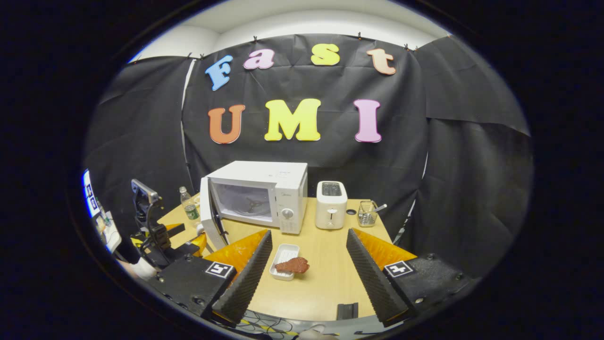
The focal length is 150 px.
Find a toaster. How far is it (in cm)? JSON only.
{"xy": [331, 205], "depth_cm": 55.7}
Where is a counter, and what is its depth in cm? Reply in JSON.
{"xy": [325, 279], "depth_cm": 34.7}
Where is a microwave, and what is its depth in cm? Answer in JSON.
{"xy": [257, 196], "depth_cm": 76.3}
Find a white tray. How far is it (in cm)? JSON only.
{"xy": [282, 257], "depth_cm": 42.6}
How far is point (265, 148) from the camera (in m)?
0.956
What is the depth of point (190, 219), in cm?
48.9
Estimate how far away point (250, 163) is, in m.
0.751
